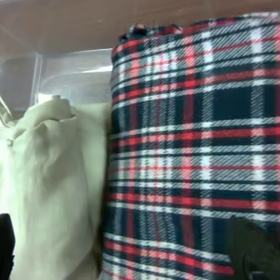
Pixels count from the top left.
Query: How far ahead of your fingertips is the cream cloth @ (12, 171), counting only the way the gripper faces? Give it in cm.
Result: About 8.1 cm.
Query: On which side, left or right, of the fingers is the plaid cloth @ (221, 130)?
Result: Right.
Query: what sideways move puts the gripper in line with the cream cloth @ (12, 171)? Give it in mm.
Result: Left 77 mm.
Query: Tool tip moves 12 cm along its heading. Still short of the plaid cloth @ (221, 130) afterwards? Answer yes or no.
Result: No.
